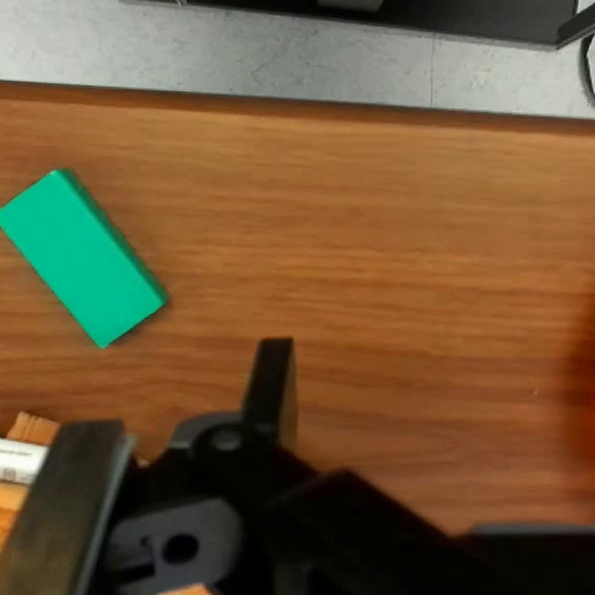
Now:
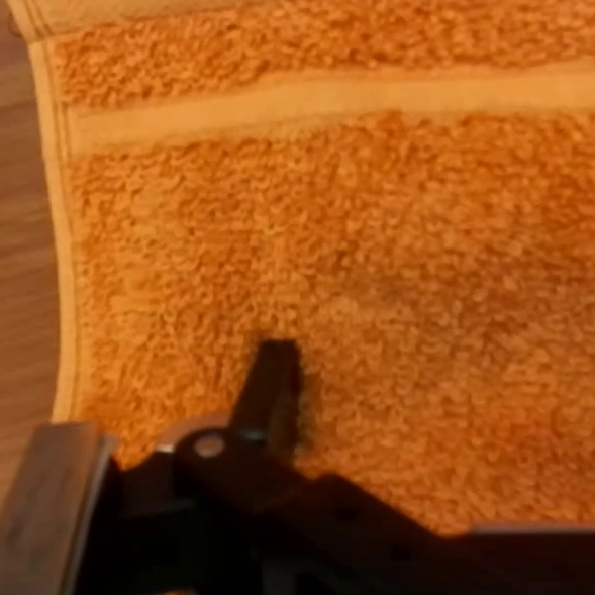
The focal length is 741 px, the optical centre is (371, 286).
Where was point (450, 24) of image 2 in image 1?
hidden
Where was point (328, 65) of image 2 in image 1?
hidden
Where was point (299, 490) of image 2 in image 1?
on the gripper
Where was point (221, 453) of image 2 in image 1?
on the gripper
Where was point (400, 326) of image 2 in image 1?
out of view
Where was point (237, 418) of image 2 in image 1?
on the gripper
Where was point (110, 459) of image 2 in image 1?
on the gripper
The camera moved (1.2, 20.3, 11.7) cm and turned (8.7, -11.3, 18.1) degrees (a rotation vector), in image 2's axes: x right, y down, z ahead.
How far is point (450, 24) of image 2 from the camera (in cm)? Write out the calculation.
Same point in image 1: hidden, so can't triangulate
Depth ~ 15.4 cm
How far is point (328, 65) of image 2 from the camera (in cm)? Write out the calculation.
Same point in image 1: hidden, so can't triangulate
Depth ~ 15.7 cm
